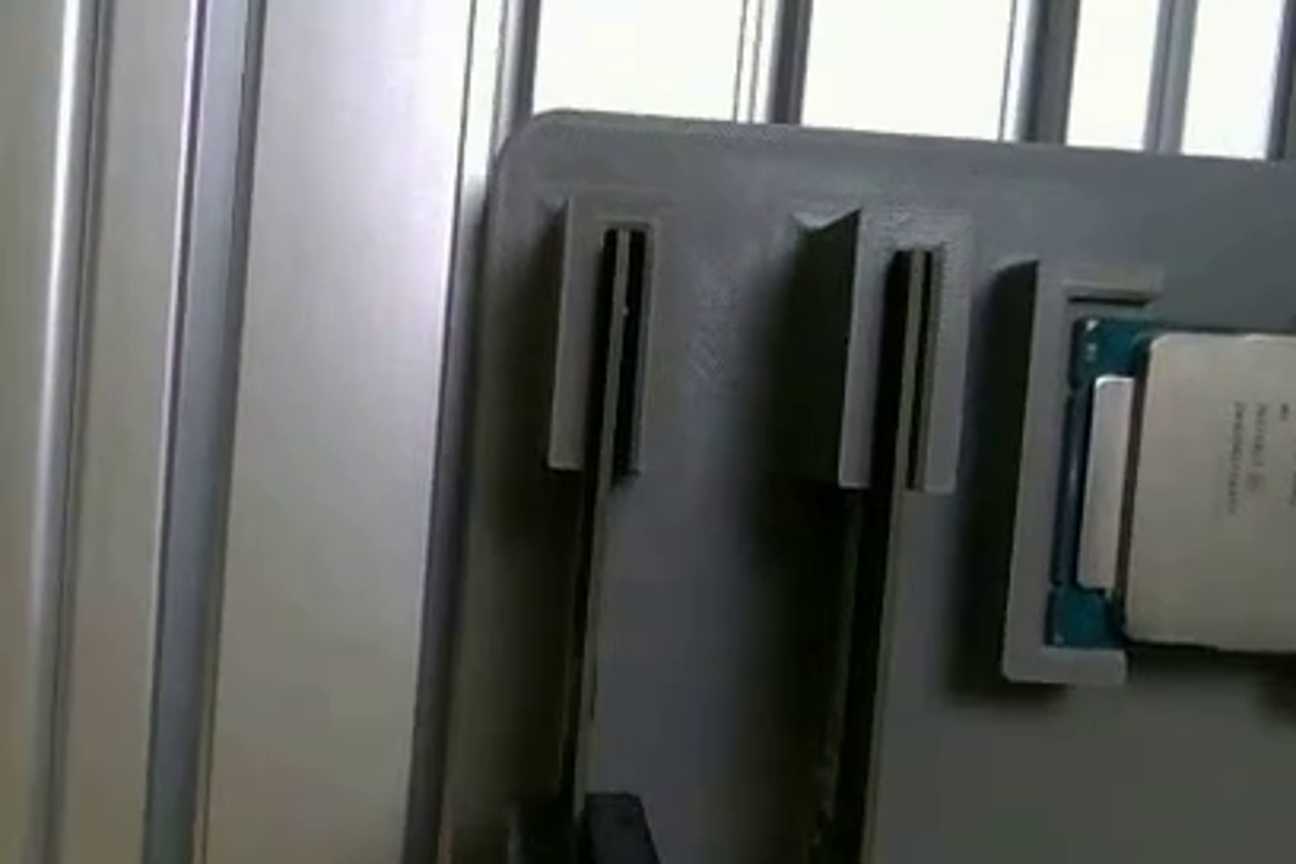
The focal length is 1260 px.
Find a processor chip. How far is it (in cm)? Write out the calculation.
Position in the image: (1278, 439)
Edges: (1254, 648), (1284, 338)
Apparent size = sqrt((1284 - 1254)**2 + (648 - 338)**2) = 311 px
Real size ~ 4.2 cm
Depth = focal length * real size / apparent size = 1260 * 4.2 / 311 = 17.0 cm
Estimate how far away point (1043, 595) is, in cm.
17.3
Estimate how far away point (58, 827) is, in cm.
19.4
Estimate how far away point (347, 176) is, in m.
0.188
